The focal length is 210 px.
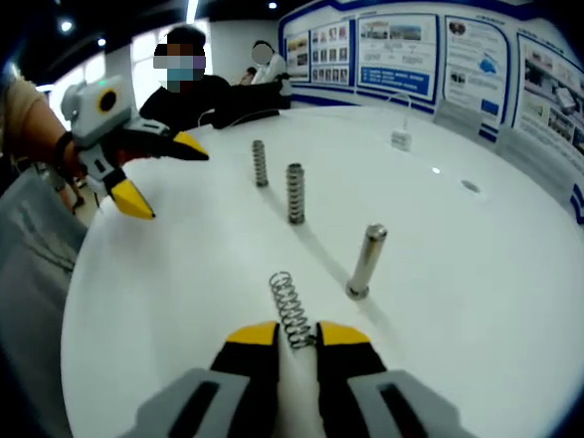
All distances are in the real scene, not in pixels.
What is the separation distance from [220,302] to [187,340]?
38 mm

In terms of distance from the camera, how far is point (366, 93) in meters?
2.268

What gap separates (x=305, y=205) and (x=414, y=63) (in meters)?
2.395

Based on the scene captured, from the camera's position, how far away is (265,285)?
14.5cm

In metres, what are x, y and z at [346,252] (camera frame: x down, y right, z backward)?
(0.027, 0.045, -0.167)

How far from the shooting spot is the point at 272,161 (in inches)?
12.58

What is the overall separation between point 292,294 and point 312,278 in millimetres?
21

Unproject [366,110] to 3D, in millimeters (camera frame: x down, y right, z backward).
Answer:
(-466, 315, -771)

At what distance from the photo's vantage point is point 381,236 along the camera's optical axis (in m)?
0.100

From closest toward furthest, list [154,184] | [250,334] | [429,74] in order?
[250,334]
[154,184]
[429,74]

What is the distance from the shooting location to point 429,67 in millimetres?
1322

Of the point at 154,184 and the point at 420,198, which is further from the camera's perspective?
the point at 154,184

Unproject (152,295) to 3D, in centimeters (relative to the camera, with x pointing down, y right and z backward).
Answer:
(6.1, -11.4, -13.4)

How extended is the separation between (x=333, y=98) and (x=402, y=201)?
331.7 cm

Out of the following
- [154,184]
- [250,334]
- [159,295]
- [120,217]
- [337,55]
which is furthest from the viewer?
[337,55]

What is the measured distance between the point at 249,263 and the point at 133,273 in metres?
0.116

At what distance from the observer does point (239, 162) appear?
12.73 inches

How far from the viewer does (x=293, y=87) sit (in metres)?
3.746

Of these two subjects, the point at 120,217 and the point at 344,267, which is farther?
the point at 120,217

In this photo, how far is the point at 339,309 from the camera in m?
0.127

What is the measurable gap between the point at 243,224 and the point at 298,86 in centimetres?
428.3

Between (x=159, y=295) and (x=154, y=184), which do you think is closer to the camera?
(x=159, y=295)

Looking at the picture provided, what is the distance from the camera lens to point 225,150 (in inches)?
14.90
